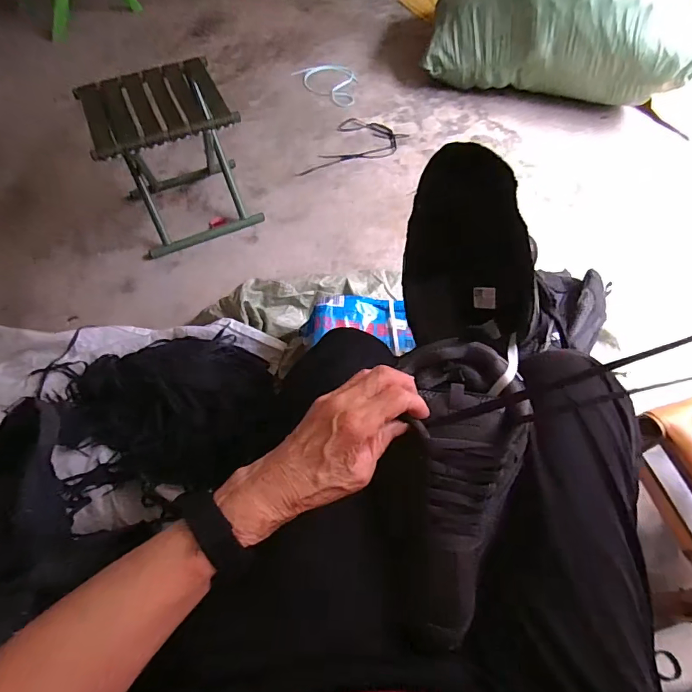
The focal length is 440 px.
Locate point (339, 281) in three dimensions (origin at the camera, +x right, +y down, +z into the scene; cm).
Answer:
(-1.5, -14.0, 94.1)

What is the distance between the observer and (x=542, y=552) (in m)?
0.35

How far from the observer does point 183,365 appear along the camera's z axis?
33.26 inches

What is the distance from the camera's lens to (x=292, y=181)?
1266 mm

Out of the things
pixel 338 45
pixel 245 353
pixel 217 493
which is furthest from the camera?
pixel 338 45

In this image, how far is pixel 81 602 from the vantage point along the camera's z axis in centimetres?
26.0

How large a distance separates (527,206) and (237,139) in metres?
0.91

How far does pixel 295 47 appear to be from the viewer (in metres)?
1.66

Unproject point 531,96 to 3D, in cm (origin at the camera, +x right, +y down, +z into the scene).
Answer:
(63.2, -85.0, 148.3)

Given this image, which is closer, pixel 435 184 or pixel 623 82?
pixel 435 184

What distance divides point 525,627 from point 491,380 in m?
0.19

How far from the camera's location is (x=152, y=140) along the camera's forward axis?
89.4 centimetres

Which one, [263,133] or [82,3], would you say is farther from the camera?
[82,3]

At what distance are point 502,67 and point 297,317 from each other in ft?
3.56

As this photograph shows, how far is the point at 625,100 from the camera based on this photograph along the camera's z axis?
4.359 ft

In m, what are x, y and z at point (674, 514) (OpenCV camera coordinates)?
(0.500, 0.257, 0.664)

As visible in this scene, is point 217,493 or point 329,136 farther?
point 329,136

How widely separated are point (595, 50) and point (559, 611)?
1.47 meters

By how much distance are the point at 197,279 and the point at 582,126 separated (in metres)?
1.31

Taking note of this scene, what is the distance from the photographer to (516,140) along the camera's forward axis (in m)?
1.35

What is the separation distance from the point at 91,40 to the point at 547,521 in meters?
2.27

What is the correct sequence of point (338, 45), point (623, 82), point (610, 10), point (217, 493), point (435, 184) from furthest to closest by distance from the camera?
point (338, 45)
point (623, 82)
point (610, 10)
point (435, 184)
point (217, 493)

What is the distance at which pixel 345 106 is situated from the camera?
146.3cm
